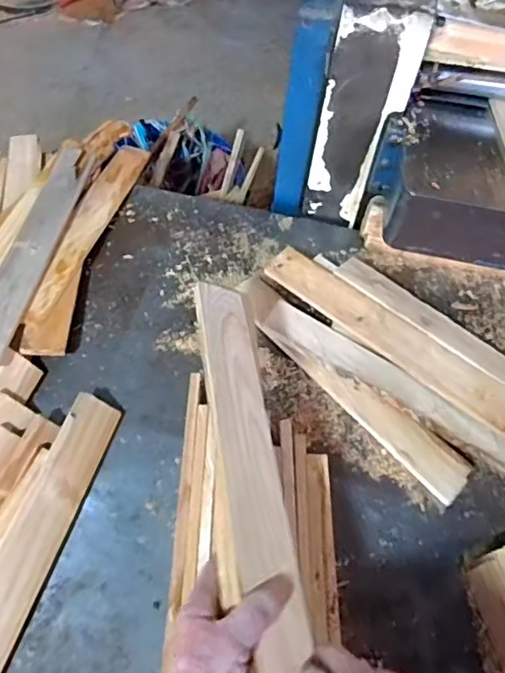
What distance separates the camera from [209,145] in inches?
57.87

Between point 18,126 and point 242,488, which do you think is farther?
point 18,126

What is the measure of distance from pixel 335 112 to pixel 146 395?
21.20 inches

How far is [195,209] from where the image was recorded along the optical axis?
1064 mm

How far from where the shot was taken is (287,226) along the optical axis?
3.499ft

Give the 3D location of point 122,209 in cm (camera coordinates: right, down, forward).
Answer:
(-25.8, -25.4, 105.7)

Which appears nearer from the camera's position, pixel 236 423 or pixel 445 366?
pixel 236 423

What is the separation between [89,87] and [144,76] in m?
0.24

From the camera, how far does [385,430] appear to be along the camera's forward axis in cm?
85.4

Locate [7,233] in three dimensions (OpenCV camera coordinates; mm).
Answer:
(-432, -182, 935)

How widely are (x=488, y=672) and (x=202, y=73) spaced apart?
219.0cm

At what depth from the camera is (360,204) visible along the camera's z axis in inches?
39.76

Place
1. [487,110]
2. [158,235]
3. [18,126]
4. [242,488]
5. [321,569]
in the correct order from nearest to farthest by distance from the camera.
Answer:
1. [242,488]
2. [321,569]
3. [487,110]
4. [158,235]
5. [18,126]

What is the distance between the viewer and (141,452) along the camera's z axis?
0.82 m

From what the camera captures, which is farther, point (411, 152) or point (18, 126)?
point (18, 126)

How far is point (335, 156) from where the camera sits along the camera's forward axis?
3.051 ft

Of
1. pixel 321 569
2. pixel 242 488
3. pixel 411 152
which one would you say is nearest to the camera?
pixel 242 488

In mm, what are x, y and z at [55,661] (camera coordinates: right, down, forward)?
(-229, 364, 704)

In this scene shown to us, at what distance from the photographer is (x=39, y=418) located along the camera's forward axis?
0.81m

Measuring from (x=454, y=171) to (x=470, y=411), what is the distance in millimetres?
349

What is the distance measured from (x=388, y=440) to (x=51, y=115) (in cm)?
191.1

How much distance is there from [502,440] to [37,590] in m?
0.64

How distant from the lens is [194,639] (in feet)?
1.69
